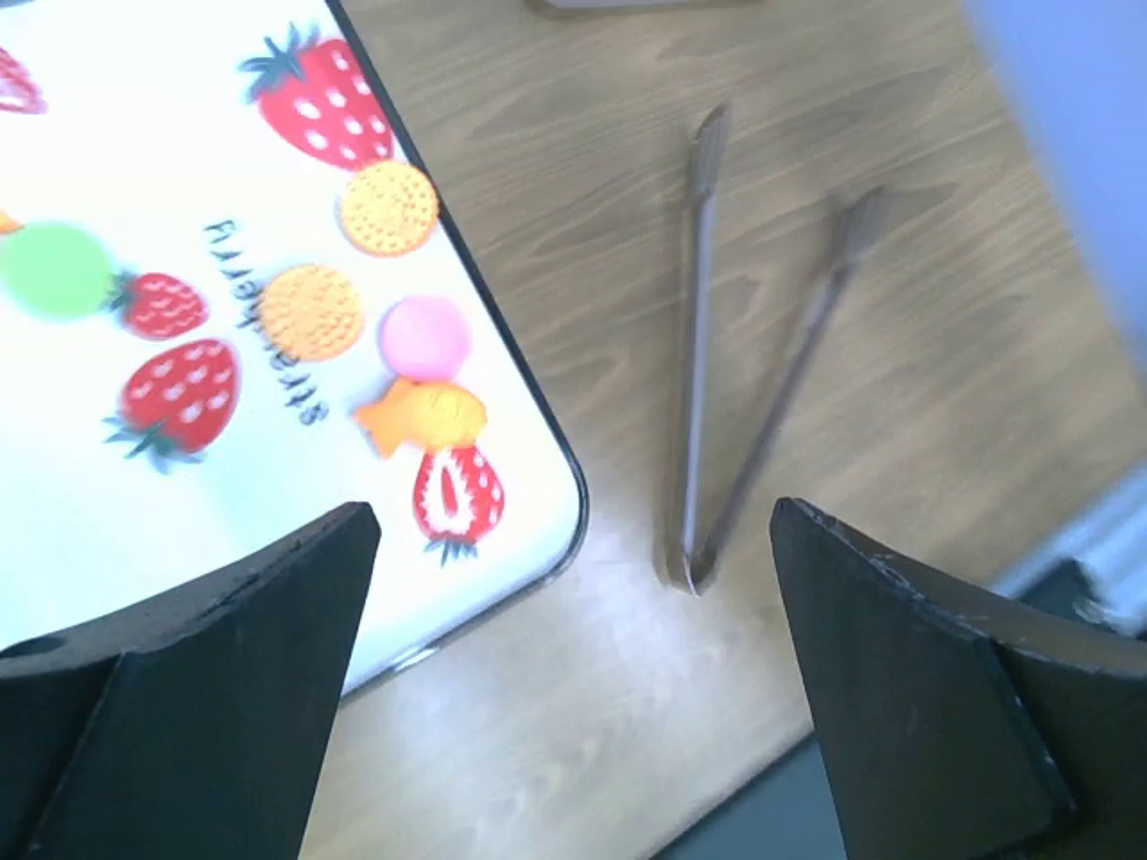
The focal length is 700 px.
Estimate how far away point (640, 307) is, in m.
0.403
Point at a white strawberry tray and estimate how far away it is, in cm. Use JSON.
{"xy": [237, 357], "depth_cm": 33.2}
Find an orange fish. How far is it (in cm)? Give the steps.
Location: (436, 416)
Edge pixels: (357, 422), (484, 408)
Span in pixels = sqrt((484 - 357)^2 + (422 - 408)^2) = 128 px
Physical span ≈ 6.1 cm
Depth = focal length * physical span / span in pixels = 700 * 6.1 / 128 = 33.4 cm
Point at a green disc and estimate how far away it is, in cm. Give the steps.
Location: (58, 269)
Edge pixels: (57, 224), (57, 318)
Span in pixels = 318 - 224 = 94 px
Physical span ≈ 4.2 cm
Depth = focal length * physical span / span in pixels = 700 * 4.2 / 94 = 31.3 cm
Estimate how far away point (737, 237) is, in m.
0.428
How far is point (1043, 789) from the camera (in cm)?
6.3
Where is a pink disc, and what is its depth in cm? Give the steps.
Location: (423, 332)
Edge pixels: (379, 338), (470, 338)
Span in pixels = 470 - 379 = 91 px
Physical span ≈ 4.5 cm
Depth = focal length * physical span / span in pixels = 700 * 4.5 / 91 = 34.6 cm
